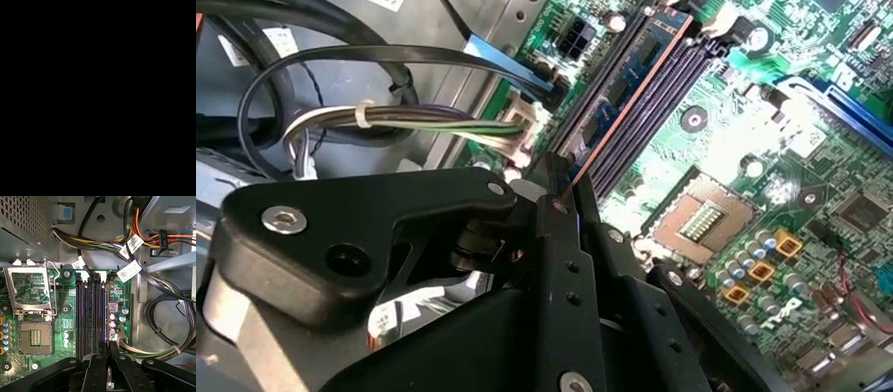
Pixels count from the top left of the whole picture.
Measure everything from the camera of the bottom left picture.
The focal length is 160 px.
Can you estimate how wide the processor socket at pixel (34, 337) actually is (centimeters)? 4.0cm
